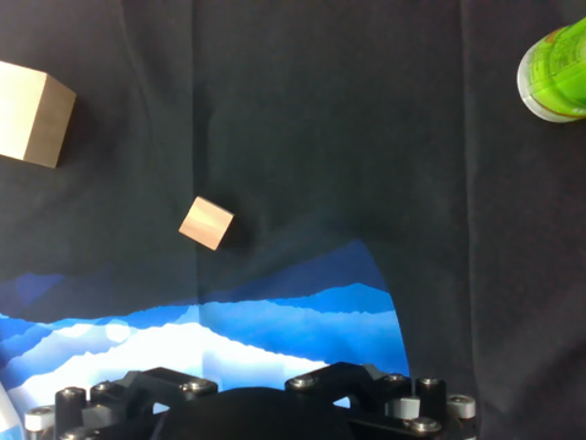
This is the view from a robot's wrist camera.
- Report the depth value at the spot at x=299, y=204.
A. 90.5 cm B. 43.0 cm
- B
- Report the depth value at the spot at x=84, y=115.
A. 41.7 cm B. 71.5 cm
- A
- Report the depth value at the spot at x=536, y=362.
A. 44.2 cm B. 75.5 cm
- A
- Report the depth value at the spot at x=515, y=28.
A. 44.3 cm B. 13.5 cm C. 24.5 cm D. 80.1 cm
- A
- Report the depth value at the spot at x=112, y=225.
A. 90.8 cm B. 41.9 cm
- B
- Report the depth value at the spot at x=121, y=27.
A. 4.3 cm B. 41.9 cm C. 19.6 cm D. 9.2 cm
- B
